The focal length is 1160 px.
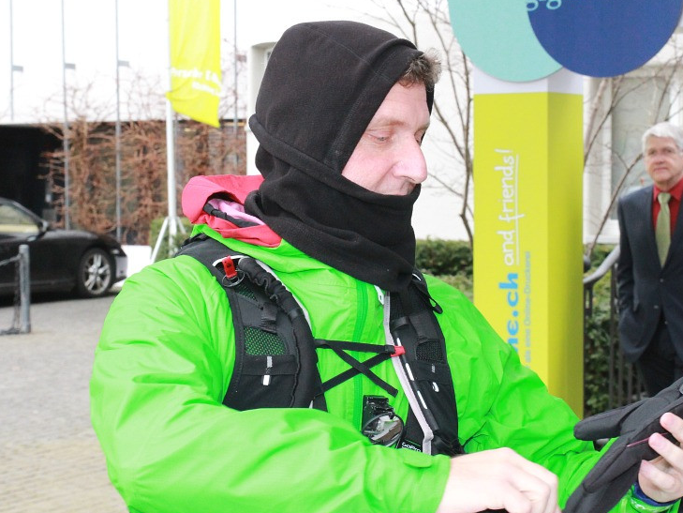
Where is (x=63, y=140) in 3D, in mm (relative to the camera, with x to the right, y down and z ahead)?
(-6299, -2628, 26661)

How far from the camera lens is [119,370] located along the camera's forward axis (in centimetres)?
174

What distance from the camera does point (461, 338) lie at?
2.22 meters

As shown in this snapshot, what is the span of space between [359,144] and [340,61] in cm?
15

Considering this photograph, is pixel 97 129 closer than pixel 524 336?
No

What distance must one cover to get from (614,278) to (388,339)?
650cm

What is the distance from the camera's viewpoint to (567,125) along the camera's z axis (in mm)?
6000

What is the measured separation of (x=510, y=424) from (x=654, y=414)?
445 millimetres

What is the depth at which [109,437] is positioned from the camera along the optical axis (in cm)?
170

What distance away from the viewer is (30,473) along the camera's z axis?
8.51 meters

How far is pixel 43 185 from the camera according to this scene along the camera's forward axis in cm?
2849

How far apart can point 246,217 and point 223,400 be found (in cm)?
38

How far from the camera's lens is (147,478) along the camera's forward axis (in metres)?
1.60

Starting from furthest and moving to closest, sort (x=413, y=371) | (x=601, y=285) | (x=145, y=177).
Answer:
1. (x=145, y=177)
2. (x=601, y=285)
3. (x=413, y=371)

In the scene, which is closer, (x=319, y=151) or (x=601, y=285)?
(x=319, y=151)

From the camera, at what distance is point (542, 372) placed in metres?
5.96

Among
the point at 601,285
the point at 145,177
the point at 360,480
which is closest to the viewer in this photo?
the point at 360,480

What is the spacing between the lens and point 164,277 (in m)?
1.95

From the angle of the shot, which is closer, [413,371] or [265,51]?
[413,371]

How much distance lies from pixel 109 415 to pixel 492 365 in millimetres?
827

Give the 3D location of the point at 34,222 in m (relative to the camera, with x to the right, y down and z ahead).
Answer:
(-4.79, -0.52, 18.35)

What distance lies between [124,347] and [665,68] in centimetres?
1170

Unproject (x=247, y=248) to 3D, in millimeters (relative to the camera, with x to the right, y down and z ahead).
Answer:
(-167, -15, 2081)
